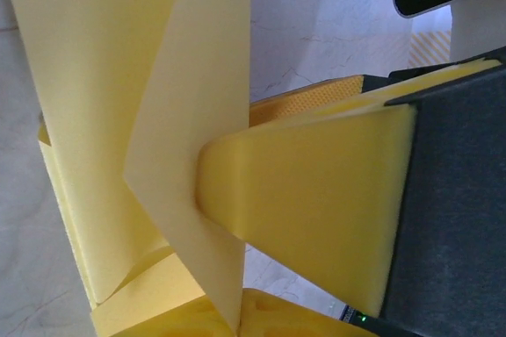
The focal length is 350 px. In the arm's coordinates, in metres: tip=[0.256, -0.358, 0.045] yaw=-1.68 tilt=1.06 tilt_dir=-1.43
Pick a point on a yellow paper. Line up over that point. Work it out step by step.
Yellow paper: at (92, 21)
Going straight down, the gripper lands at: (189, 290)
Gap right in the image ≈ -0.026 m
Gap up in the image ≈ 0.070 m
Image right, in the arm's axes = (cos(yaw), sin(yaw)) = (cos(-1.68), sin(-1.68)) = (-0.109, -0.994)
Image up, in the arm's axes = (-sin(yaw), cos(yaw)) = (0.994, -0.109)
Move = gap right · image right + gap up · image up = -0.026 · (-0.109, -0.994) + 0.070 · (0.994, -0.109) = (0.072, 0.018) m
New position = tip + move = (0.256, -0.358) + (0.072, 0.018) = (0.328, -0.340) m
Distance to move = √(0.072² + 0.018²) = 0.074 m
Lined up before the move (within 0.02 m)? 0.074 ≥ 0.02, so no
